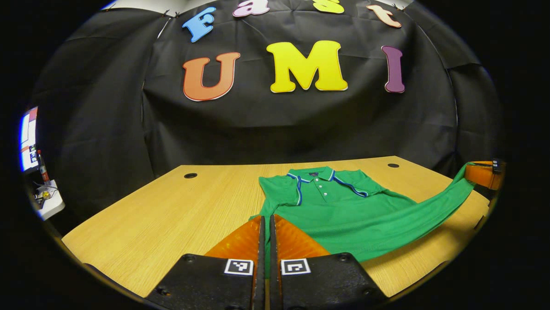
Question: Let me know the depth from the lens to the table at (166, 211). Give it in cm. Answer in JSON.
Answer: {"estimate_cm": 27.4}

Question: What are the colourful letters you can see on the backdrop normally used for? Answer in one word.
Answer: Spelling

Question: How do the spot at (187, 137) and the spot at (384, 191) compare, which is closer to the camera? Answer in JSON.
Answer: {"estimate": "spot at (384, 191)"}

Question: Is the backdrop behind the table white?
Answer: No, the backdrop is black.

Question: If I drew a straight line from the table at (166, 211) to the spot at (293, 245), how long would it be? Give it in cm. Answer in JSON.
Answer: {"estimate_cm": 35.2}

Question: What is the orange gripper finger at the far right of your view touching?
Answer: A green shirt sleeve

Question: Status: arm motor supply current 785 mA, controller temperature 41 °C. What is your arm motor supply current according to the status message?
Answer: My arm motor supply current is 785 mA.

